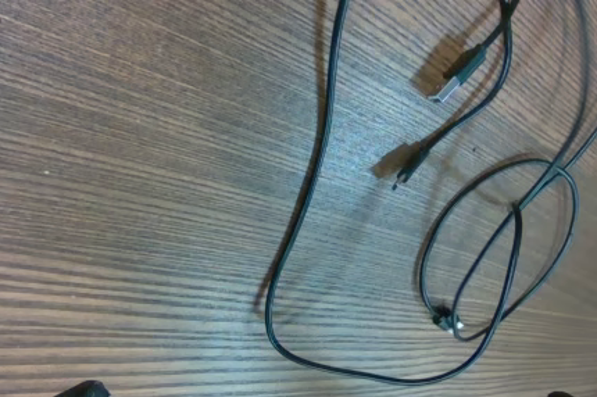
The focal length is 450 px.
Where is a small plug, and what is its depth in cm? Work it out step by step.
Pixel: (471, 60)
Edge pixels: (433, 100), (484, 45)
Apparent span = √((484 − 433)² + (100 − 45)²) = 75 px
Real span ≈ 3.5 cm
Depth = focal length × real span / apparent span = 450 × 3.5 / 75 = 21.0 cm
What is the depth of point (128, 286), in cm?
19.1
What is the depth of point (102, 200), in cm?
16.7
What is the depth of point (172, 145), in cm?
17.0
